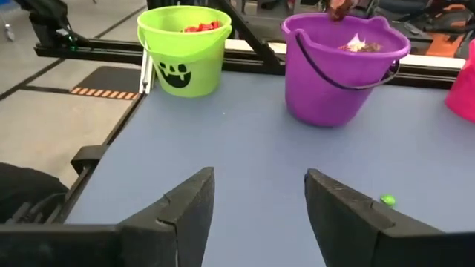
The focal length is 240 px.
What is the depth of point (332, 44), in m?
0.392
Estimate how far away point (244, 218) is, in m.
0.253
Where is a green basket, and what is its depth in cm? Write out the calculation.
Position in the image: (182, 48)
Opposite edges: (146, 51), (224, 51)
Apparent size = 224 - 146 = 78 px
Physical size ≈ 12.0 cm
Distance = focal length * physical size / apparent size = 240 * 12.0 / 78 = 36.9 cm
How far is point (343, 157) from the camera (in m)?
0.329
